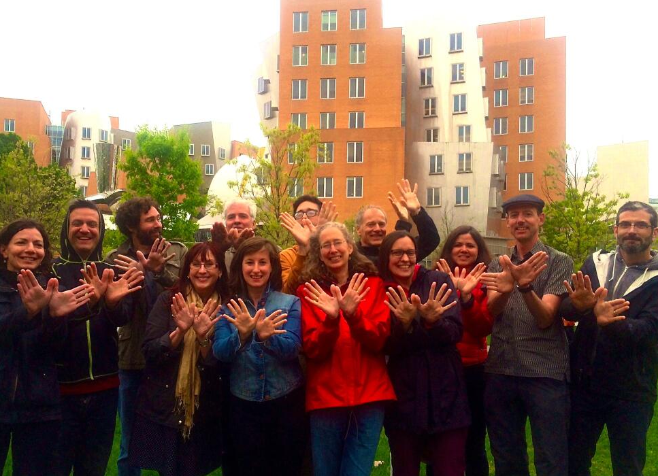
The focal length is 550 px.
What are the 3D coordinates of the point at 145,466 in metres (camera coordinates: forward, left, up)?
(3.97, 1.31, -1.64)

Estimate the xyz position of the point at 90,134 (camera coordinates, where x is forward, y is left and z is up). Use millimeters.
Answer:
(63773, 27337, 11881)

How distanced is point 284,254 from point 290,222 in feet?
1.08

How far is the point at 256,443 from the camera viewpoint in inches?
156

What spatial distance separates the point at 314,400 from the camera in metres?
3.95

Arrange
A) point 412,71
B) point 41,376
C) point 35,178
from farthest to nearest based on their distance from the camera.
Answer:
point 412,71
point 35,178
point 41,376

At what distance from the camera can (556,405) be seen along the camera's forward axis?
4.12 metres

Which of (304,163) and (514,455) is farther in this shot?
(304,163)

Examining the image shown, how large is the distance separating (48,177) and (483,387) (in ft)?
87.3

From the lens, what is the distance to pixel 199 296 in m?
4.29

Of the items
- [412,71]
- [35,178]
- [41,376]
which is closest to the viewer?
[41,376]

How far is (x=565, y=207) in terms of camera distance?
26.3 m

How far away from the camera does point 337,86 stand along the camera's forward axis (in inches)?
1621

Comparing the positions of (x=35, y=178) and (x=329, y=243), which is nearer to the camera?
(x=329, y=243)

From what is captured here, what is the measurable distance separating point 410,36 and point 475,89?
278 inches

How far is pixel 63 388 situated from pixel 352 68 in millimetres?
39536

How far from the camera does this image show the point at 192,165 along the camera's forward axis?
35.0 m

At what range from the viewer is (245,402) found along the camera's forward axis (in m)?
4.00

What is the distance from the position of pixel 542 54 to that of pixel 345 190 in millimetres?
22916

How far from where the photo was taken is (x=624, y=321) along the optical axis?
4.08 m

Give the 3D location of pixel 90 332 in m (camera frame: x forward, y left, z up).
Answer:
(4.32, 1.85, -0.74)

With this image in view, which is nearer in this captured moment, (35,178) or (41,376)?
(41,376)

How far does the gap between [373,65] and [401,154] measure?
22.9 ft
